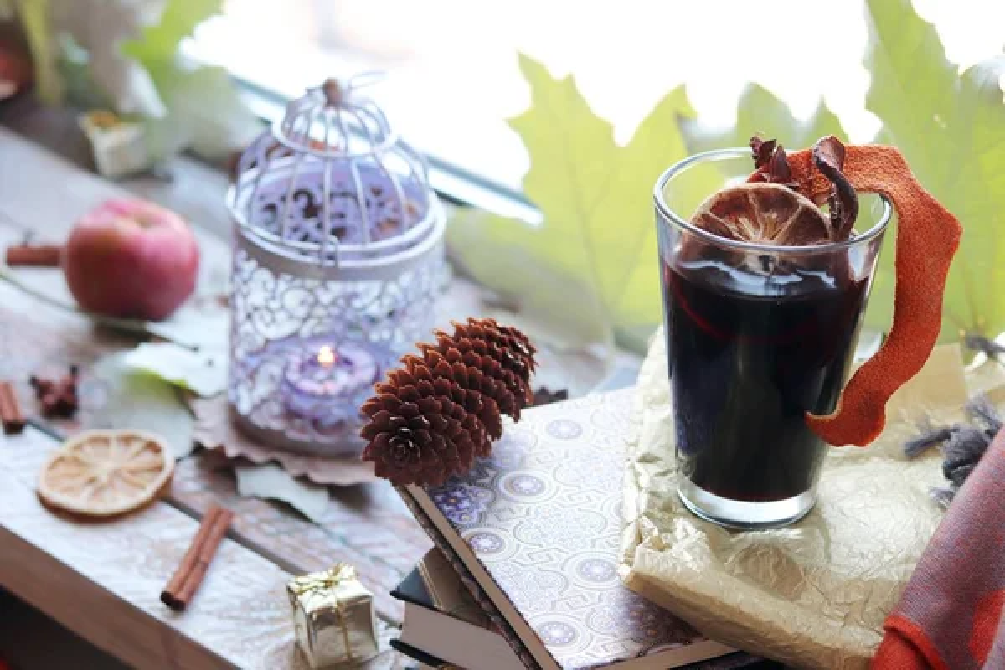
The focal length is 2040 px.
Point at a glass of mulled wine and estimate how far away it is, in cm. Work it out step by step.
Location: (756, 347)
Edges: (746, 149), (752, 528)
Apparent size = sqrt((752 - 746)**2 + (528 - 149)**2) = 379 px
True size ~ 13.5 cm
Depth = focal length * true size / apparent size = 2040 * 13.5 / 379 = 72.7 cm
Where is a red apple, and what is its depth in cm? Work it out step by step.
Location: (131, 260)
Edges: (64, 255), (198, 265)
Apparent size = sqrt((198 - 64)**2 + (265 - 255)**2) = 134 px
True size ~ 6.9 cm
Depth = focal length * true size / apparent size = 2040 * 6.9 / 134 = 105.0 cm
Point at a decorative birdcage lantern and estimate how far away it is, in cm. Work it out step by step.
Location: (325, 268)
Edges: (298, 449), (355, 81)
Apparent size = sqrt((355 - 298)**2 + (449 - 81)**2) = 372 px
True size ~ 17.7 cm
Depth = focal length * true size / apparent size = 2040 * 17.7 / 372 = 97.1 cm
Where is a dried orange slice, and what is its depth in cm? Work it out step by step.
Location: (764, 216)
Edges: (699, 208), (828, 223)
Apparent size = sqrt((828 - 699)**2 + (223 - 208)**2) = 130 px
True size ~ 4.5 cm
Depth = focal length * true size / apparent size = 2040 * 4.5 / 130 = 70.6 cm
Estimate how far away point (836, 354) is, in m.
0.724
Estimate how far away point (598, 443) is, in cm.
83.0
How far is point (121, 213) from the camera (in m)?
1.055
